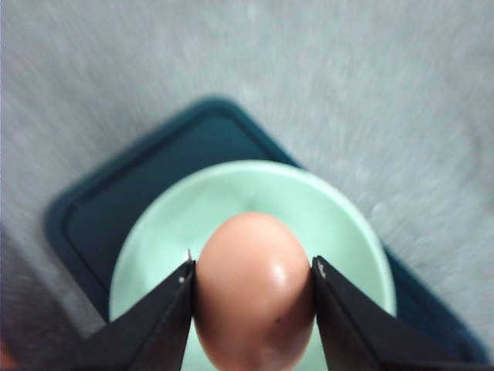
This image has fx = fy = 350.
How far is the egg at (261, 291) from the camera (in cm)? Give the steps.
True size ≈ 3.8 cm
Edge pixels: (194, 291), (312, 291)
Apparent size = 312 − 194 = 118 px
Distance = focal length × true size ÷ apparent size = 350 × 3.8 ÷ 118 = 11.3 cm
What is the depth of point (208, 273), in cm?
11.1
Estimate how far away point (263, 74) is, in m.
0.299
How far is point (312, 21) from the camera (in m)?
0.324
